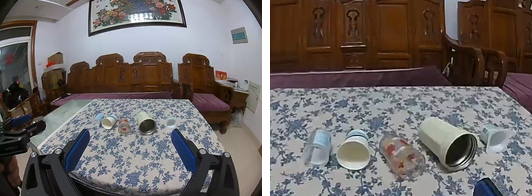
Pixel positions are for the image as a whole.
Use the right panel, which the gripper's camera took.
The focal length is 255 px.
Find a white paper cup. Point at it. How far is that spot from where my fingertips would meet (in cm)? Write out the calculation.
Where the fingertips would meet: at (371, 176), depth ≈ 13.1 cm
White paper cup: at (354, 150), depth ≈ 52.6 cm
Ahead = object depth − fingertip depth = 52.6 − 13.1 = 39.5 cm
Right of the fingertips ≈ -3.5 cm
Down from the fingertips ≈ 4.8 cm
Distance = √(ahead² + right² + down²) = √(39.5² + (-3.5)² + 4.8²) = 39.9 cm
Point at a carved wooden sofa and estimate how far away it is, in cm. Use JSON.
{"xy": [305, 32], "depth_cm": 153.3}
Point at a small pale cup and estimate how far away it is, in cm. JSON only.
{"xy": [496, 139], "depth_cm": 57.7}
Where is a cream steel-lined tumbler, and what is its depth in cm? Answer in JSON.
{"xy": [449, 142], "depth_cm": 49.5}
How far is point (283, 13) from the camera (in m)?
1.499
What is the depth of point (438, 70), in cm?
153.8
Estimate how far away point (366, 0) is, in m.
1.507
